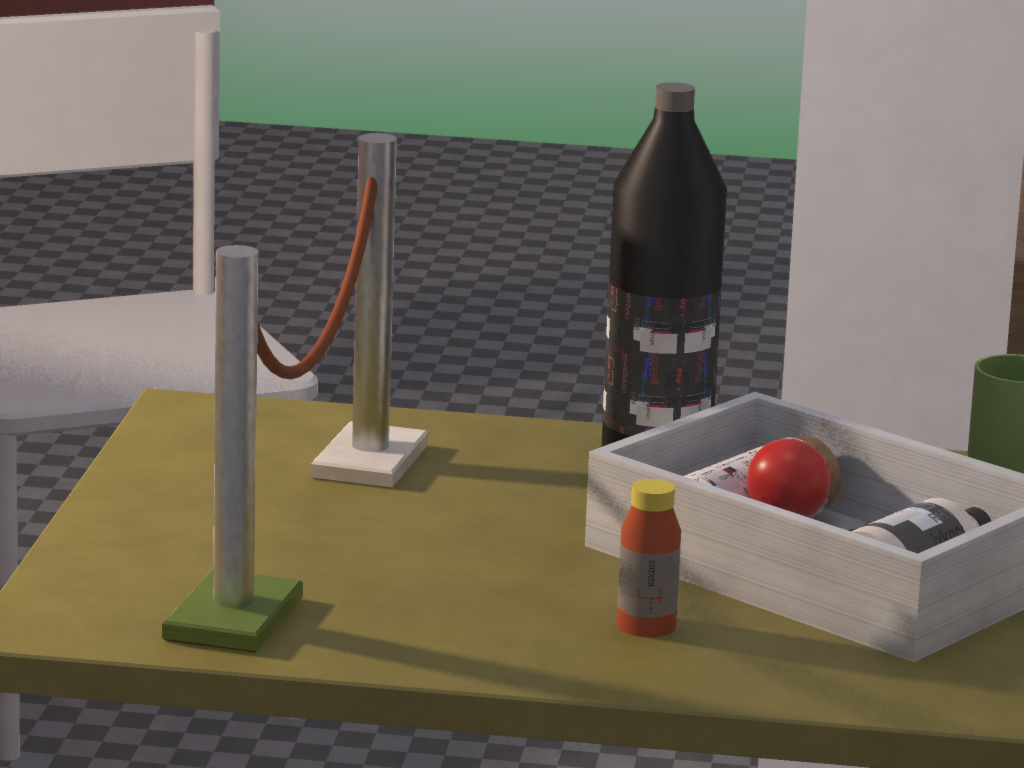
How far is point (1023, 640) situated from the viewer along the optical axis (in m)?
2.452

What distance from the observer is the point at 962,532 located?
2.496m

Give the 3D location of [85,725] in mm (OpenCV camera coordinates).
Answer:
(-546, 437, 4447)

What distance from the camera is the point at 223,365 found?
2364mm

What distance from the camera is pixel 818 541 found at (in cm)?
244.2

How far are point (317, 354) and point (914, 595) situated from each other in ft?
1.576

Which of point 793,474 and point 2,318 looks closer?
point 793,474

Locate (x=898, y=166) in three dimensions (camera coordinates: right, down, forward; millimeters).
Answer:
(443, -249, 3982)

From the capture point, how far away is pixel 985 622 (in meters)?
2.470

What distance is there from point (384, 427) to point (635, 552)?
37.1 centimetres

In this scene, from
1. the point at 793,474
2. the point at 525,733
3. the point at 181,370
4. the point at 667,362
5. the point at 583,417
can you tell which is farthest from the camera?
the point at 583,417

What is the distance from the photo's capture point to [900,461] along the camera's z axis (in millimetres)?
2619

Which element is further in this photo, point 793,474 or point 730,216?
point 730,216

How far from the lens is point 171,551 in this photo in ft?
8.382

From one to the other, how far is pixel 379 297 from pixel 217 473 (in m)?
0.337

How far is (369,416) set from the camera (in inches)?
107.01

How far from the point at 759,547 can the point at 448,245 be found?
407.6 cm
